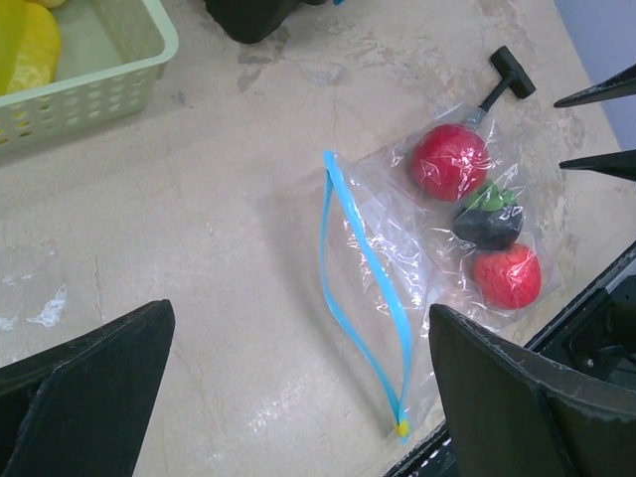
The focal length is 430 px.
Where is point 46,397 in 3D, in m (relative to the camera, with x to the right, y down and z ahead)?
(-0.050, 0.030, 0.079)

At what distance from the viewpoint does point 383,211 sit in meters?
0.427

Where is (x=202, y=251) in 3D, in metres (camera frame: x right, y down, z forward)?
(-0.092, 0.011, 0.341)

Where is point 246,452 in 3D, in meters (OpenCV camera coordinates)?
(-0.055, 0.164, 0.327)

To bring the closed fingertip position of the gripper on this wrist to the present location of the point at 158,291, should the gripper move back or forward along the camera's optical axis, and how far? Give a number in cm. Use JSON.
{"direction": "forward", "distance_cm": 17.3}

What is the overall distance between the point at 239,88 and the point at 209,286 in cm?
18.0

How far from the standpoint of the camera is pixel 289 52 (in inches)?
16.46

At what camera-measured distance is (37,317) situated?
0.283m

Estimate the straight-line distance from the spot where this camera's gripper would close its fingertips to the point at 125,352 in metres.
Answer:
0.057

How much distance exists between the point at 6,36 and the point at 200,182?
0.500 ft

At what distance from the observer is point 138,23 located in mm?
291

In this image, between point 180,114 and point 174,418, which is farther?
point 180,114

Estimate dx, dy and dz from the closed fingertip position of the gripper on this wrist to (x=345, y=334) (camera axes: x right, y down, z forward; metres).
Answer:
(0.031, 0.061, 0.237)

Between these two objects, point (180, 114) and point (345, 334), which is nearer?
point (180, 114)

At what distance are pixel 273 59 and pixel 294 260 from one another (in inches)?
7.66

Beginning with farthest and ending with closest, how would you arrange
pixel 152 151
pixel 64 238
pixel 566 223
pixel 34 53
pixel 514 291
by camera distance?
1. pixel 566 223
2. pixel 514 291
3. pixel 152 151
4. pixel 64 238
5. pixel 34 53

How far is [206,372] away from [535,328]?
15.10 inches

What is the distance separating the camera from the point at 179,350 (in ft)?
1.048

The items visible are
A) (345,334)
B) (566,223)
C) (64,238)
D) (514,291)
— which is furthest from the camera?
(566,223)

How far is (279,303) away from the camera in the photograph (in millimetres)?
363

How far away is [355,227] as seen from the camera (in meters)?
0.325

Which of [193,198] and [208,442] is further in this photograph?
[193,198]

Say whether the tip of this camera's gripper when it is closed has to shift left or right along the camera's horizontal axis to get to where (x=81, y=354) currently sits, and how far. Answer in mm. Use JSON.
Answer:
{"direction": "left", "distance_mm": 46}

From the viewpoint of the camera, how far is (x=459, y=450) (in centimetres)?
11.4

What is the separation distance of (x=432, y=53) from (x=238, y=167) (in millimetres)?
300

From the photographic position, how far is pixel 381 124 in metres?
0.454

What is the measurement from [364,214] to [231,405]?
20.9 cm
